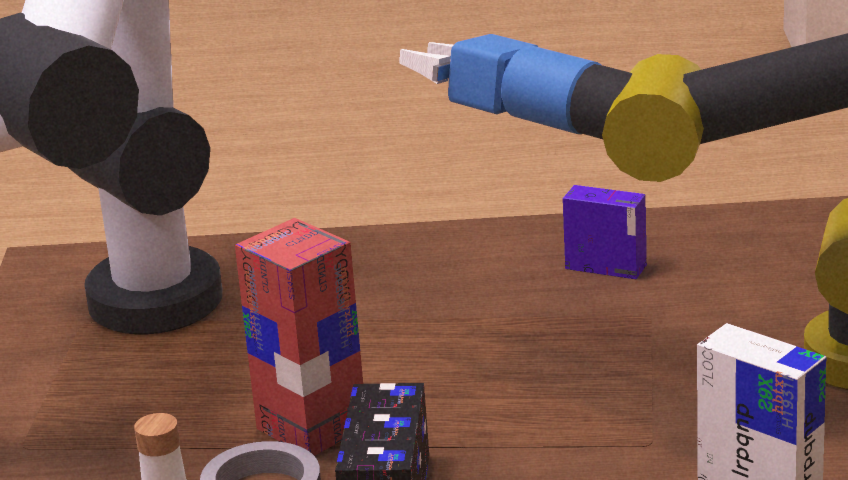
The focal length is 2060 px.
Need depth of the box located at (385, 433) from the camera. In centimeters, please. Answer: 171 cm
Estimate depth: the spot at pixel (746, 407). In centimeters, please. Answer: 160 cm
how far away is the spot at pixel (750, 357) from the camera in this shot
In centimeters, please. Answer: 158 cm
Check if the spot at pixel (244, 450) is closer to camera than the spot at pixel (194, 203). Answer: Yes
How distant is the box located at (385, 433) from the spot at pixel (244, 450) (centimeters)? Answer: 15 cm
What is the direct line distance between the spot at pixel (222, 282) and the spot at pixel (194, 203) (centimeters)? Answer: 179 cm
